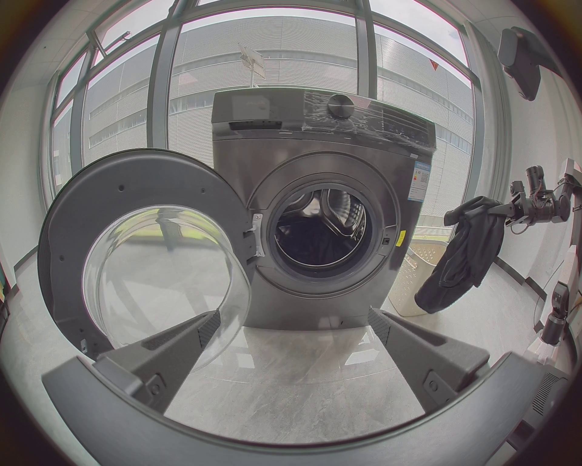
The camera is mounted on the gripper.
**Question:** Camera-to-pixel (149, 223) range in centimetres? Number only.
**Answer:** 17.6

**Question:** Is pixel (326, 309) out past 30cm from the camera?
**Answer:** Yes.

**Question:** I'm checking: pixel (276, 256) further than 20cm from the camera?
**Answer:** Yes.

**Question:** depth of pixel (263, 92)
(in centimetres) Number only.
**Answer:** 27.2

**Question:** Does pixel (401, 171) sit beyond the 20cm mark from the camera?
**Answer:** Yes.

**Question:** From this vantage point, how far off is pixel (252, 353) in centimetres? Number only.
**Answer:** 51.7

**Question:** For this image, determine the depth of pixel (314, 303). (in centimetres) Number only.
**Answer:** 53.7

